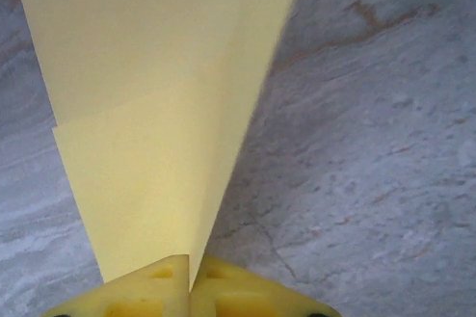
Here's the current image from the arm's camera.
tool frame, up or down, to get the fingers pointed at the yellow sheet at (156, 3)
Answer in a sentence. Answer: In the tool frame, the vertical direction toward the yellow sheet at (156, 3) is up.
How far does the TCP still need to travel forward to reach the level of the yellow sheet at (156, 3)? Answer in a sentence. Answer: Ignoring sideways offset, the yellow sheet at (156, 3) is ahead of the fingertips along the approach axis by 36 millimeters.
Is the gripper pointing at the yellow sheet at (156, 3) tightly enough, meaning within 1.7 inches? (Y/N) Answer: N
